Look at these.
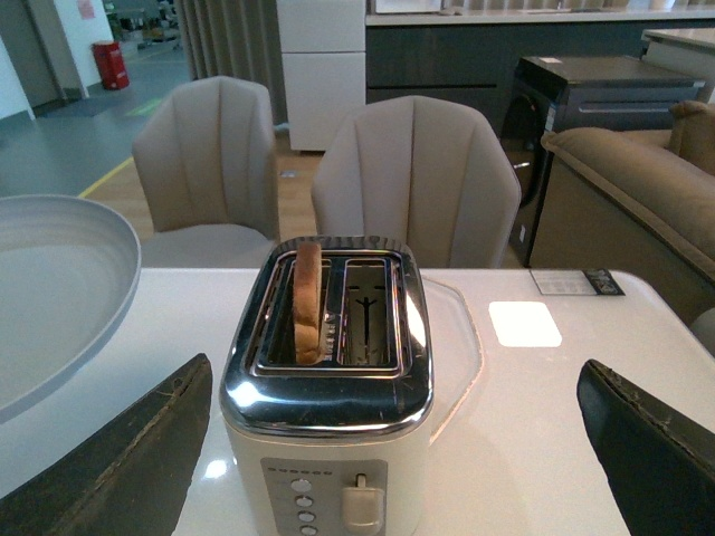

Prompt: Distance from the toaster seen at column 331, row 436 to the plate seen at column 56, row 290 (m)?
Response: 0.206

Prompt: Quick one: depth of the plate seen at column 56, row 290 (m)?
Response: 0.294

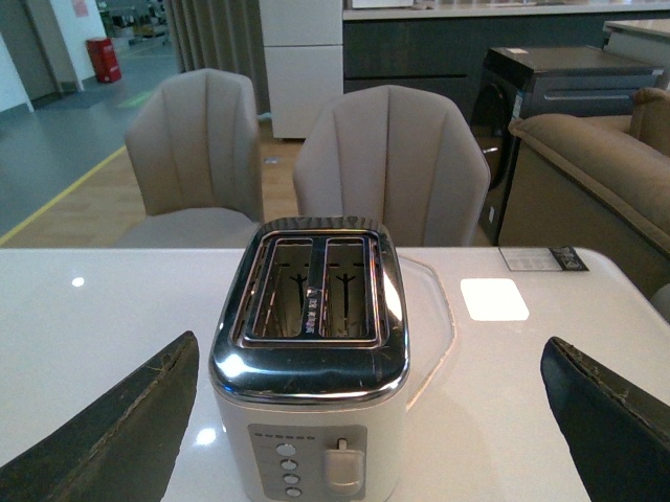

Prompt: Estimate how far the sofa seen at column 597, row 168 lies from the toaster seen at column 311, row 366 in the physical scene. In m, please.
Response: 1.314

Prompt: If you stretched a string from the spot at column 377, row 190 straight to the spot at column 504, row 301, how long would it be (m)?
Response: 0.605

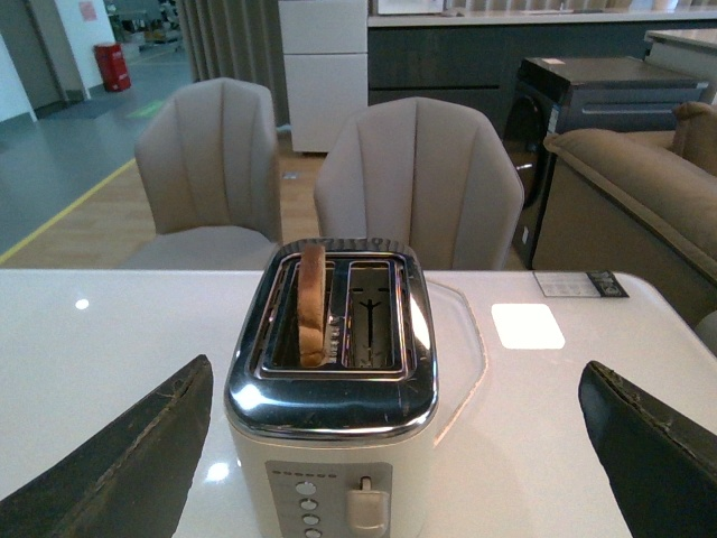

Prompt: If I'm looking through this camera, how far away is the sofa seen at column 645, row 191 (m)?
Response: 1.233

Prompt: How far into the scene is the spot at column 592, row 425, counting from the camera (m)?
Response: 0.095

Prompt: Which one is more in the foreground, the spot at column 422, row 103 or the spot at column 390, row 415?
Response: spot at column 390, row 415

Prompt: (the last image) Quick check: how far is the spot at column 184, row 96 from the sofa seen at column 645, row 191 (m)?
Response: 1.365

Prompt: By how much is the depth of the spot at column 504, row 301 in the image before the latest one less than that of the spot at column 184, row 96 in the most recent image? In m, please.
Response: 0.704

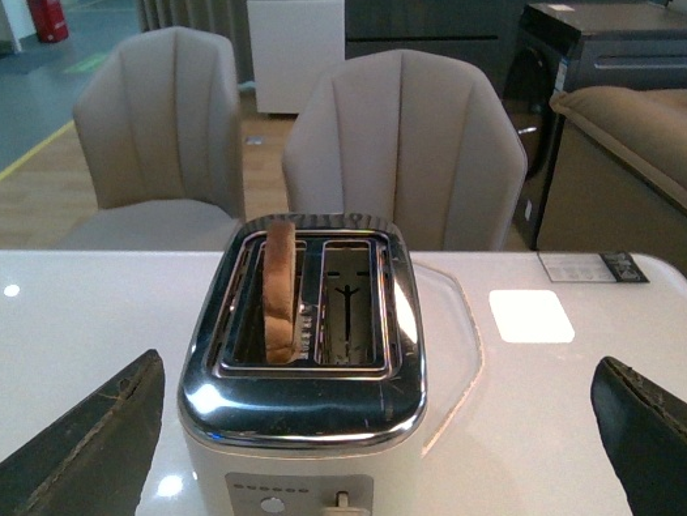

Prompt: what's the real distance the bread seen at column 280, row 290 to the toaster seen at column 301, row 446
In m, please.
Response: 0.101

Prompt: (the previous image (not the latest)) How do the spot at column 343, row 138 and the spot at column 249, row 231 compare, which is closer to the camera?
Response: spot at column 343, row 138

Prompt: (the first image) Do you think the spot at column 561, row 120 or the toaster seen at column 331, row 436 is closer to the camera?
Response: toaster seen at column 331, row 436

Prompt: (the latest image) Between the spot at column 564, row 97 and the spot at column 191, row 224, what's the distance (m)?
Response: 1.273

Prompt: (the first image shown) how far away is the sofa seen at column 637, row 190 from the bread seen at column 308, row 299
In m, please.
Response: 1.266

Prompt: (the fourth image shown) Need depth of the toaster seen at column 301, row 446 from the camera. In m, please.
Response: 0.271

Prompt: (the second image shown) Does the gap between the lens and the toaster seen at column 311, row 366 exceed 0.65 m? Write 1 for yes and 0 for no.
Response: 0

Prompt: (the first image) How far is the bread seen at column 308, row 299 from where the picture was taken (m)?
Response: 0.328

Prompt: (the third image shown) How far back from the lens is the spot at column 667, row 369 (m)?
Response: 0.573

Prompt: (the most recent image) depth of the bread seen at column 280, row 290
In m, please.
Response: 0.333

